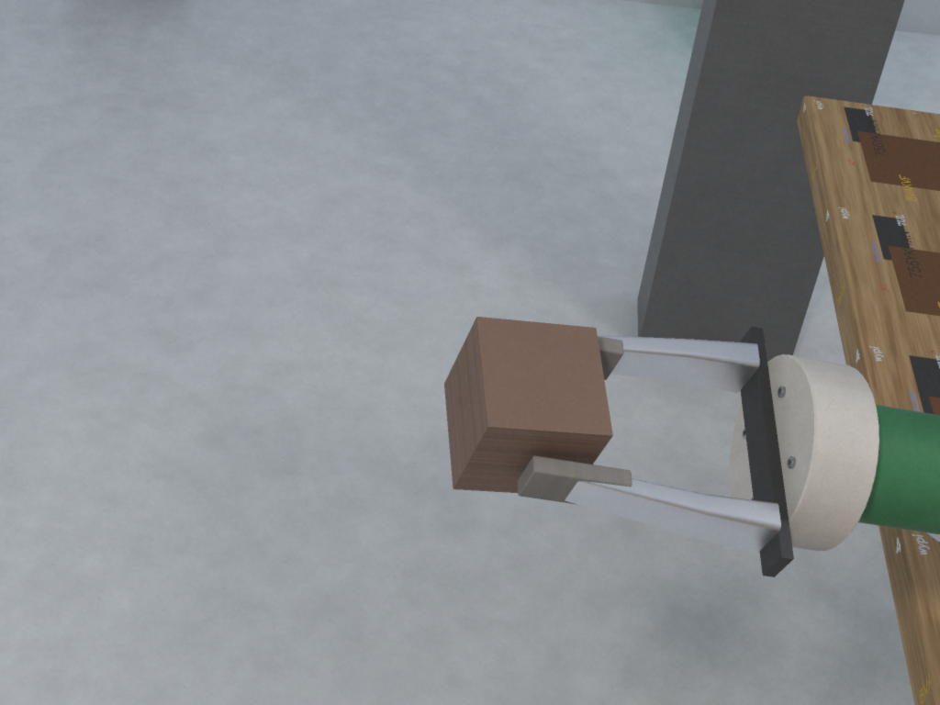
**The point at (94, 311) vs the point at (193, 28): is the first one farther from the camera?**
nope

**Depth reading at the cube at (523, 401) in cm? Tell me briefly.**
Maybe 53 centimeters.

**distance from the cube at (523, 401) to the point at (193, 28) in cm? Tell me briefly.**
I get 264 centimeters.

**In the actual world, the point at (608, 386) is how far from the point at (285, 144) in cm? Tell me briefly.**
It comes to 87 centimeters.

